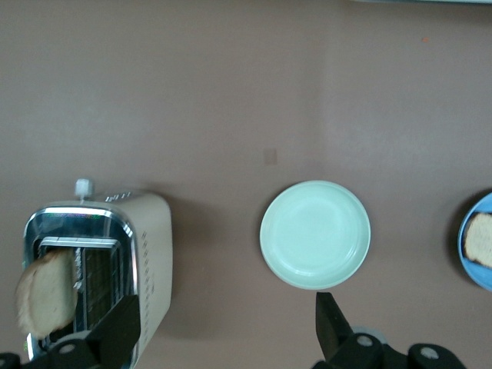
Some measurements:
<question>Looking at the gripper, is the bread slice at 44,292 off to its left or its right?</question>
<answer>left</answer>
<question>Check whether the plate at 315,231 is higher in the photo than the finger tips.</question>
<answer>yes</answer>
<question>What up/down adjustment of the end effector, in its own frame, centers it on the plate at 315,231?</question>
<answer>5.2 centimetres down</answer>
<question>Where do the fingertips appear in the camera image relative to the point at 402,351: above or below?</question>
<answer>above</answer>
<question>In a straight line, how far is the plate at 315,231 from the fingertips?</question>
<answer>about 41.3 centimetres</answer>
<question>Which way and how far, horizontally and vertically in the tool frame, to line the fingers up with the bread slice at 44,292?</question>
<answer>24.6 centimetres to the left / 8.7 centimetres down</answer>
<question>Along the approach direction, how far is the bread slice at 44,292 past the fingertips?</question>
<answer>about 20.0 centimetres</answer>
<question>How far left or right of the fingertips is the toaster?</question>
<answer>15.9 centimetres to the left</answer>
